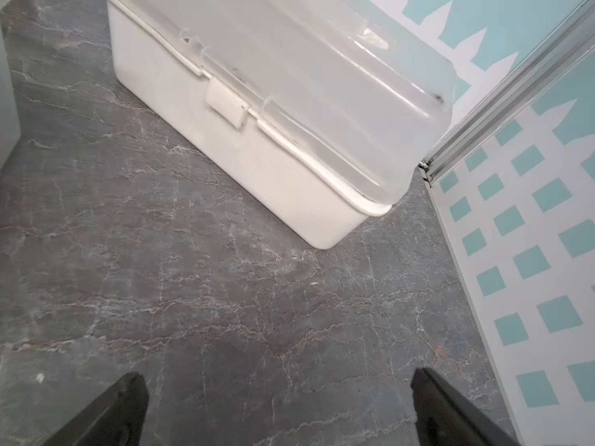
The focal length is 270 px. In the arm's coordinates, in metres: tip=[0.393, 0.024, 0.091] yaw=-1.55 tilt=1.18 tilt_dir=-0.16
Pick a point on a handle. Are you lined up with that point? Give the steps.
Handle: at (227, 103)
Where the gripper would land if lowered straight down: (220, 424)
Offset right in the image ≈ -0.038 m, after correcting for the viewing angle (in raw pixels, the point is right of the landing spot)
Offset up in the image ≈ 0.171 m
Image right, in the arm's axes = (cos(yaw), sin(yaw)) = (cos(-1.55), sin(-1.55)) = (0.021, -1.000)
Image up, in the arm's axes = (-sin(yaw), cos(yaw)) = (1.000, 0.021)
Move = offset right × image right + offset up × image up = -0.038 × (0.021, -1.000) + 0.171 × (1.000, 0.021) = (0.170, 0.042) m
Goal = tip + move = (0.393, 0.024) + (0.170, 0.042) = (0.563, 0.066) m
Distance to move = √(0.170² + 0.042²) = 0.175 m
Lined up (within 0.02 m)? 0.175 ≥ 0.02, so no
